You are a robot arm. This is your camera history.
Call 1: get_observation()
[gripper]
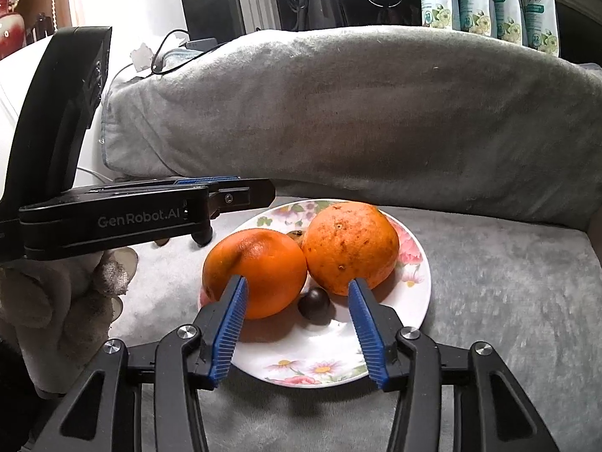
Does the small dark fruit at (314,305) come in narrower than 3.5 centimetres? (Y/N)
Y.

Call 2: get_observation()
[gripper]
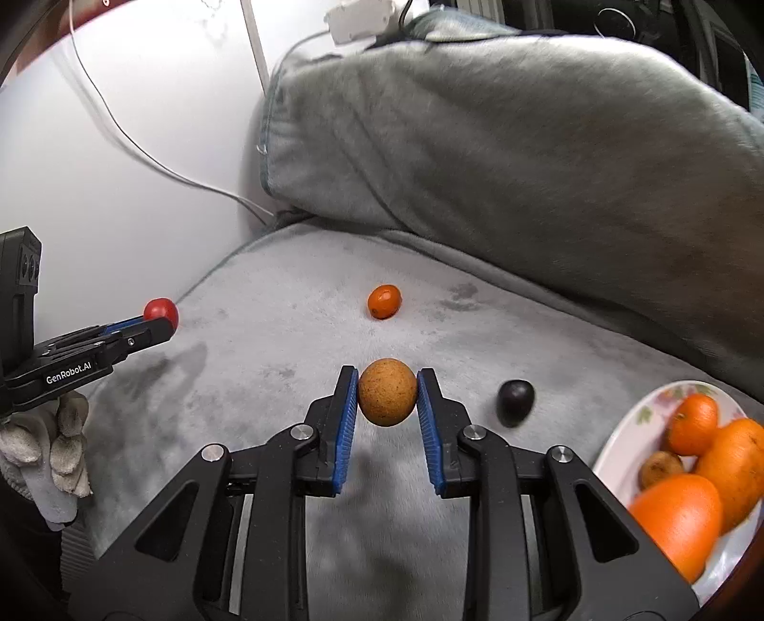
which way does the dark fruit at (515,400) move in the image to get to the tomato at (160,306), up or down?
Up.

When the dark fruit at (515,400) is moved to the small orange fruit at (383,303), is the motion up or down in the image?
Up.

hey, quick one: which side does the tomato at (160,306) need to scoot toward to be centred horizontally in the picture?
Right.

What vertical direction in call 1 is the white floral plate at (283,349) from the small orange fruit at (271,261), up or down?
Down.

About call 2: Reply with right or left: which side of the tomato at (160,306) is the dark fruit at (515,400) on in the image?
Right.

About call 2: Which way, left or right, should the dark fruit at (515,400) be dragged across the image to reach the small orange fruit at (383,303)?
Left.

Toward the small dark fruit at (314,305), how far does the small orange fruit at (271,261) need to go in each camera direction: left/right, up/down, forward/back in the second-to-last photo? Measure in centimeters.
3 centimetres to the right, 3 centimetres down and 1 centimetre forward.

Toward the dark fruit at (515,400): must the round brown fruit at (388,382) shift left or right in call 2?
Right.

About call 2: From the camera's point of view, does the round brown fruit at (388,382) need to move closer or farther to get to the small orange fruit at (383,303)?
Farther.

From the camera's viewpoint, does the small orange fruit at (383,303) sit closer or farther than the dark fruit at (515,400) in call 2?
Farther.

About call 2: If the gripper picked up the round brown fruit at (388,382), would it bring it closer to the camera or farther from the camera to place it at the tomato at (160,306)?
Farther.

